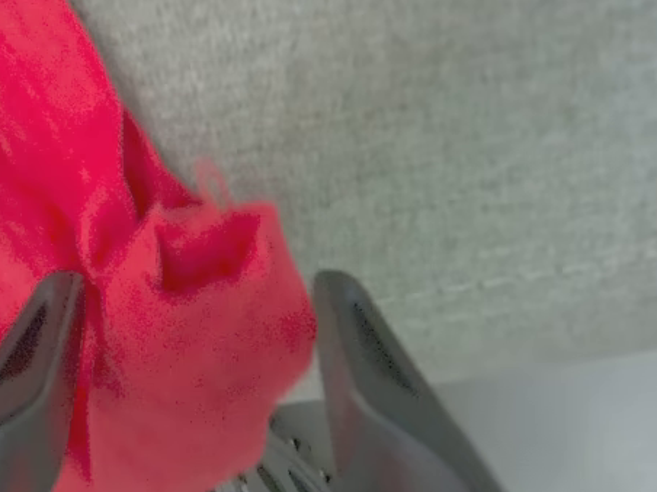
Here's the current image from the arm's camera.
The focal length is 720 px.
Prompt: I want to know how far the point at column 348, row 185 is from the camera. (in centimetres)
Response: 11.4 centimeters

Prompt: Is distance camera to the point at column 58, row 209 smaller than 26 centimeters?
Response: Yes

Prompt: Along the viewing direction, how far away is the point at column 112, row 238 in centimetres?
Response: 10.9 centimeters

